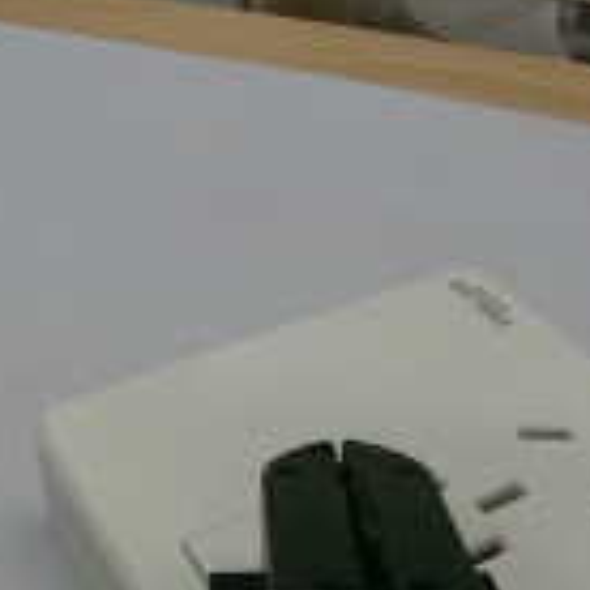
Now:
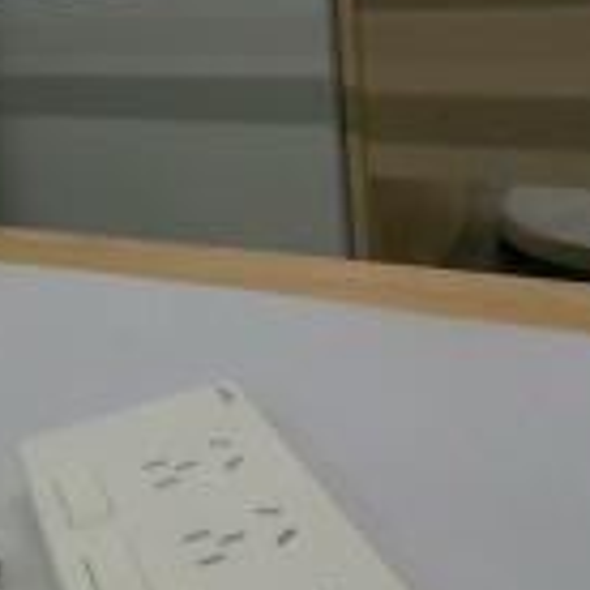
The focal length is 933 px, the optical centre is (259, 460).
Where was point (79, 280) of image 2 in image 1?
[15, 41]
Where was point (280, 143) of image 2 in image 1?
out of view
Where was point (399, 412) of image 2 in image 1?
out of view
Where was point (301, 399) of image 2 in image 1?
[532, 295]
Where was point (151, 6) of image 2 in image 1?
out of view
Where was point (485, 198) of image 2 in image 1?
out of view
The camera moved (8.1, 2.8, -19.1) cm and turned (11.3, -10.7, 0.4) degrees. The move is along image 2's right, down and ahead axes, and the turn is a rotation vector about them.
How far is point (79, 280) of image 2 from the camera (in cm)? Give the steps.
Match in image 1: (15, 41)
Lens distortion: small
With the camera's turn undone = (15, 41) rotated by (-11.3, 10.7, -0.4) degrees = (202, 257)
Disparity in x = 202 - 79 = 123 px
Pixels from centre = 202 - 259 = -57 px
Depth = (focal length * move right - pixels from centre * move ahead) / disparity = (933 * 8.1 - (-57) * (-19.1)) / 123 = (7557.3 - 1088.7) / 123 = 6468.6 / 123 = 52.6 cm
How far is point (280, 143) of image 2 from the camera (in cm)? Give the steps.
Match in image 1: out of view, so can't triangulate
Depth ≈ 156.5 cm
